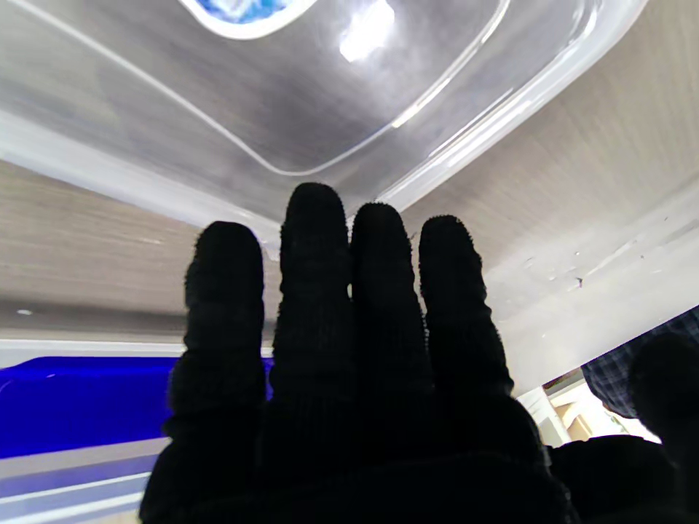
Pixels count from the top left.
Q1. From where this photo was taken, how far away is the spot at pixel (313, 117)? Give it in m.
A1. 0.115

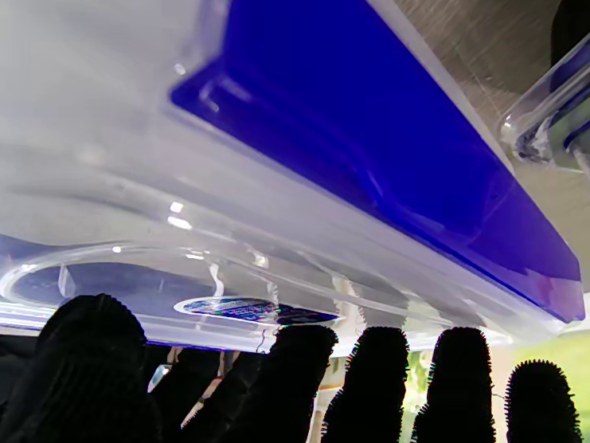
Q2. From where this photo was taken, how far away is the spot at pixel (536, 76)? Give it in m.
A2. 0.133

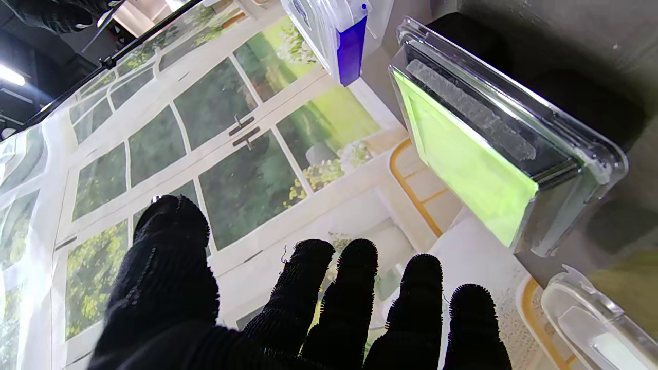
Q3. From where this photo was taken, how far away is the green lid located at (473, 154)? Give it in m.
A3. 0.165

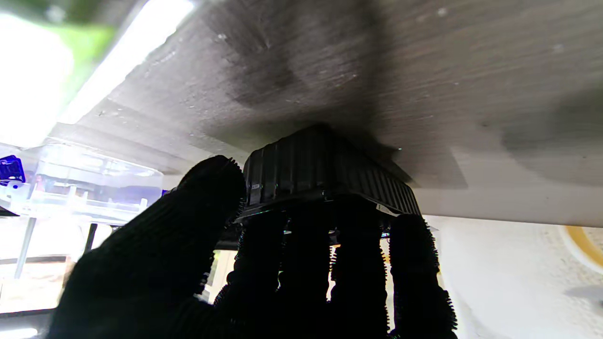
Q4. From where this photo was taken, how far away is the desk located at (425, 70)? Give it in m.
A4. 0.064

